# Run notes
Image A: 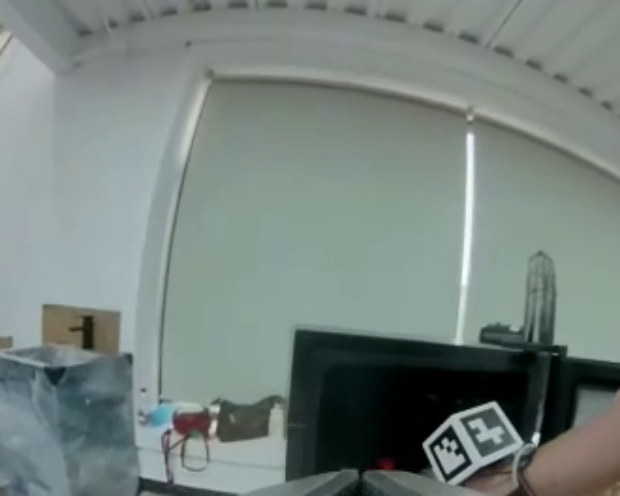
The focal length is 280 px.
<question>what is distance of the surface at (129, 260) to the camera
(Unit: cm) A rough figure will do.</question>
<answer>143 centimeters</answer>
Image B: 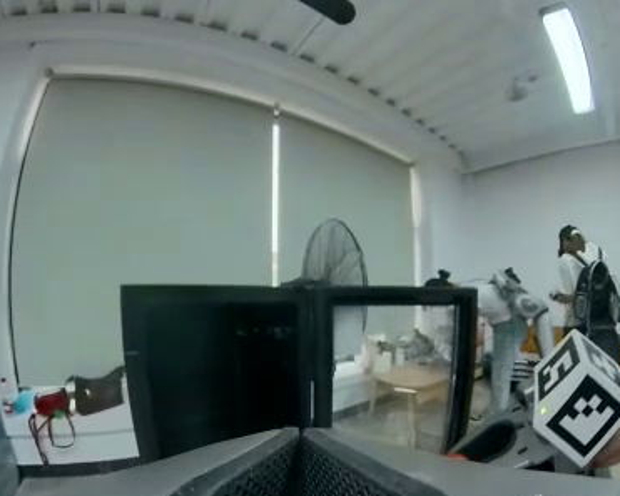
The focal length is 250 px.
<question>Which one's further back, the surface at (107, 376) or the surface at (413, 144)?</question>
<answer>the surface at (413, 144)</answer>
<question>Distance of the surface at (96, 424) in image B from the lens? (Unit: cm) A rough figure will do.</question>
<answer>90 centimeters</answer>
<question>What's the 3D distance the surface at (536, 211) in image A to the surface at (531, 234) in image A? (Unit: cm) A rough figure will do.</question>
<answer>18 centimeters</answer>
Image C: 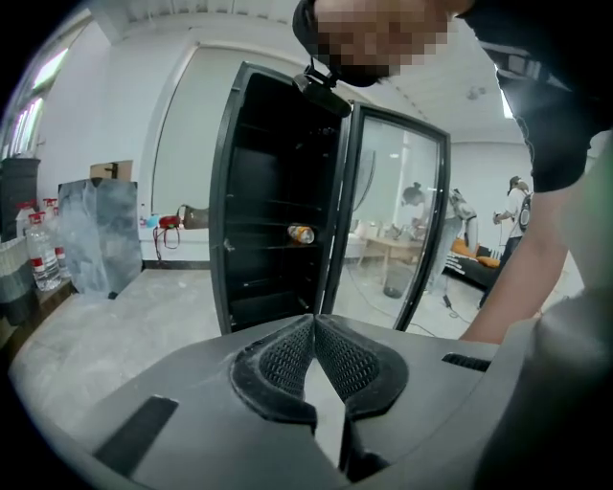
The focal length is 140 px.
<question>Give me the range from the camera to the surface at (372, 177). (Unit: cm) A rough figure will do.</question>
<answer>44 centimeters</answer>
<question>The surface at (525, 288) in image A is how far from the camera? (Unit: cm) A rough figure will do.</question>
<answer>149 centimeters</answer>
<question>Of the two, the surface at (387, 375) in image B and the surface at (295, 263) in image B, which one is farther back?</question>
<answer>the surface at (295, 263) in image B</answer>
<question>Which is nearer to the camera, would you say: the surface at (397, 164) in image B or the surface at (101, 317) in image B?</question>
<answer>the surface at (101, 317) in image B</answer>
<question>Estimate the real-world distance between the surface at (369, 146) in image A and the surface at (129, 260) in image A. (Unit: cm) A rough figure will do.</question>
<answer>148 centimeters</answer>
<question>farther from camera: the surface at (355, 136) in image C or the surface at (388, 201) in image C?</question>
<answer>the surface at (388, 201) in image C</answer>
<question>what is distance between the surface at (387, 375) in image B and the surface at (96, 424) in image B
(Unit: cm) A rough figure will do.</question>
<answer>156 centimeters</answer>
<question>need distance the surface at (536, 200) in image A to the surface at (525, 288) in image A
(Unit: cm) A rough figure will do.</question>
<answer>64 centimeters</answer>
